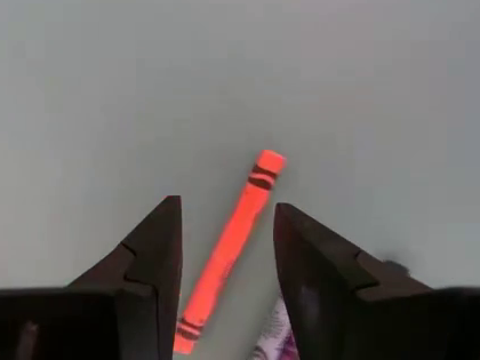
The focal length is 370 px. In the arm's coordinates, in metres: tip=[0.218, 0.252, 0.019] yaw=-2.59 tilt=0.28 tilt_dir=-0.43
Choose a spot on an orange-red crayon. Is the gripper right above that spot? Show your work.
Orange-red crayon: at (271, 161)
Where the gripper would land: (236, 200)
Offset right in the picture ~ 0.012 m
Offset up in the picture ~ 0.014 m
Picture right, in the arm's axes = (cos(yaw), sin(yaw)) = (cos(-2.59), sin(-2.59)) = (-0.852, -0.524)
Picture up, in the arm's axes = (-sin(yaw), cos(yaw)) = (0.524, -0.852)
Move = offset right * picture right + offset up * picture up = 0.012 * (-0.852, -0.524) + 0.014 * (0.524, -0.852) = (-0.003, -0.018) m
Target = tip + move = (0.218, 0.252) + (-0.003, -0.018) = (0.215, 0.234) m
Length of the move = sqrt((-0.003)**2 + (-0.018)**2) = 0.018 m
Lined up (within 0.02 m)? 0.018 < 0.02, so yes
